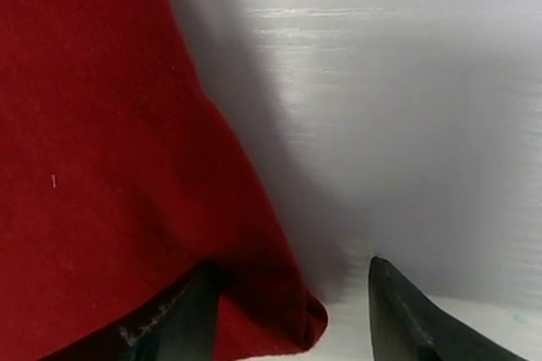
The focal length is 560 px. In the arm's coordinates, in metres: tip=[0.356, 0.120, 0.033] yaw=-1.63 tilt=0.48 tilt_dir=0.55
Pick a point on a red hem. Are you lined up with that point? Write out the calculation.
Red hem: pixel (268, 310)
Spot straight below the gripper: (293, 273)
Offset right in the image ≈ -0.007 m
Offset up in the image ≈ -0.012 m
Image right, in the arm's axes = (cos(yaw), sin(yaw)) = (cos(-1.63), sin(-1.63)) = (-0.059, -0.998)
Image up, in the arm's axes = (-sin(yaw), cos(yaw)) = (0.998, -0.059)
Move = offset right × image right + offset up × image up = -0.007 × (-0.059, -0.998) + (-0.012) × (0.998, -0.059) = (-0.012, 0.008) m
New position = tip + move = (0.356, 0.120) + (-0.012, 0.008) = (0.344, 0.128) m
Distance to move = √((-0.012)² + 0.008²) = 0.014 m
Lined up (within 0.02 m)? 0.014 < 0.02, so yes
